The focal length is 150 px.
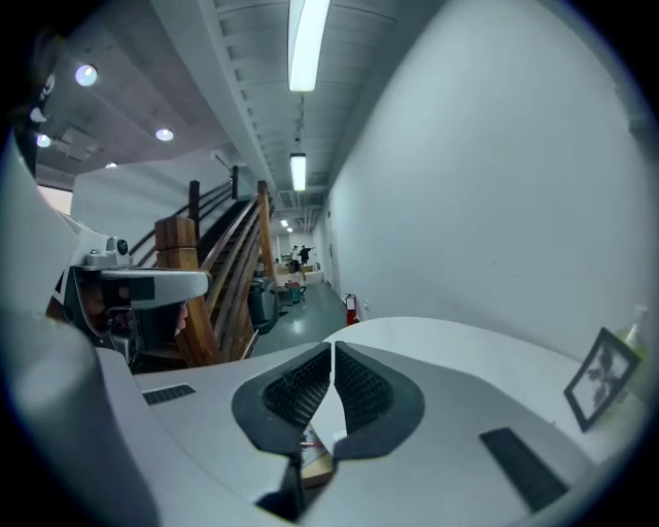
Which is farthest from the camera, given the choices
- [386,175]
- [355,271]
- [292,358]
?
[355,271]

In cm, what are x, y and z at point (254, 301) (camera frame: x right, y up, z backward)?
(-106.2, -45.3, -191.7)

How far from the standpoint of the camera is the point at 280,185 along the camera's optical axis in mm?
3231

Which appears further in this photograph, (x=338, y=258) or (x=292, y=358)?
(x=338, y=258)

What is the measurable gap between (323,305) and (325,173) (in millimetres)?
2753

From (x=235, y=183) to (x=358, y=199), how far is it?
4524mm

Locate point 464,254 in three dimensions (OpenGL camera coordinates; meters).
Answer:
(0.522, 0.050, -0.518)

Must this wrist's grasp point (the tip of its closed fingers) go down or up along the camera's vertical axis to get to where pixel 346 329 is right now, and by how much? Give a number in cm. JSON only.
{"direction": "down", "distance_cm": 18.8}

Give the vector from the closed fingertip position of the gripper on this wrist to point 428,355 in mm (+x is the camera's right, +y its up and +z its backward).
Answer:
(269, -194, -254)

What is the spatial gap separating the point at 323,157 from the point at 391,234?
223.8 centimetres

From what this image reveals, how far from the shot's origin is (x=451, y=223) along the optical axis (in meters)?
0.564

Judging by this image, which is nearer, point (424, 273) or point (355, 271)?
point (424, 273)

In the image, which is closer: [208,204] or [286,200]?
[208,204]

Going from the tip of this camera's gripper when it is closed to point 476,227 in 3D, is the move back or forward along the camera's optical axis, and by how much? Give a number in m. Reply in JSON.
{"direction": "forward", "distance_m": 0.344}

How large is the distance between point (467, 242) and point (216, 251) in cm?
150.5

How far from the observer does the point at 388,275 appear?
3.863 feet

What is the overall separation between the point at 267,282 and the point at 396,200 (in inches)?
78.95

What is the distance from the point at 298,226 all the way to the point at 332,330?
3662 millimetres

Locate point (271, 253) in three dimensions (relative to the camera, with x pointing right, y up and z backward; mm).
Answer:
(-1153, 243, -2711)

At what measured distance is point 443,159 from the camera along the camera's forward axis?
0.522 meters

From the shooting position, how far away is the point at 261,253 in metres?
2.702

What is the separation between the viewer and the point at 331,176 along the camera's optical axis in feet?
9.342

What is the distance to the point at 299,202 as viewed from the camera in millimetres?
3932

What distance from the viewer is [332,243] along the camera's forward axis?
11.325 ft

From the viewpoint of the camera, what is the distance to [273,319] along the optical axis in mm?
2256

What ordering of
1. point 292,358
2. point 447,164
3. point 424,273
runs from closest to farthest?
point 292,358
point 447,164
point 424,273

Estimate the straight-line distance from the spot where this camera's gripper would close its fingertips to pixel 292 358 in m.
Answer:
0.030
